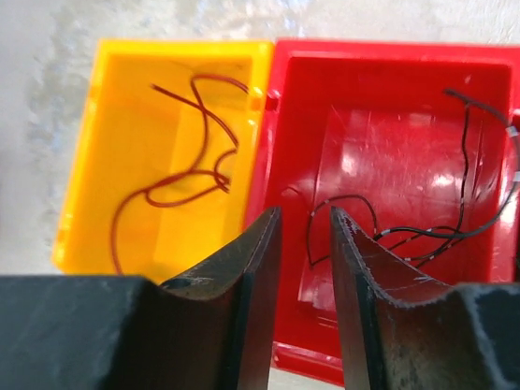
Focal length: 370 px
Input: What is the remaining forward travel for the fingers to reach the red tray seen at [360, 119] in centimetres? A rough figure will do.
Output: 10
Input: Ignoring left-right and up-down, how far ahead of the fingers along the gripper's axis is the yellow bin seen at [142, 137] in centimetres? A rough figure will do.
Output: 10
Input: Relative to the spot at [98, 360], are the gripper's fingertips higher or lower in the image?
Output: higher
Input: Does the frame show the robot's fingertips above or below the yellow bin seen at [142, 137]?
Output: below
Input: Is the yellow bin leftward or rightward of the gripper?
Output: left
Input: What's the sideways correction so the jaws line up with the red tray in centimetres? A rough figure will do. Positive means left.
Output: -4
